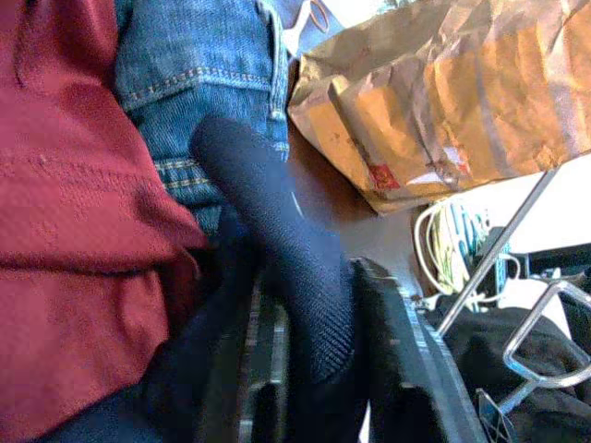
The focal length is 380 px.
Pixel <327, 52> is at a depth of 38.1 cm.
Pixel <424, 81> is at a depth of 29.7 cm.
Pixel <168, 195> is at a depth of 13.4 cm.
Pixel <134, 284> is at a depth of 12.0 cm.
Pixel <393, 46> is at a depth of 32.7 cm.
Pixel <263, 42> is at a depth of 18.5 cm.
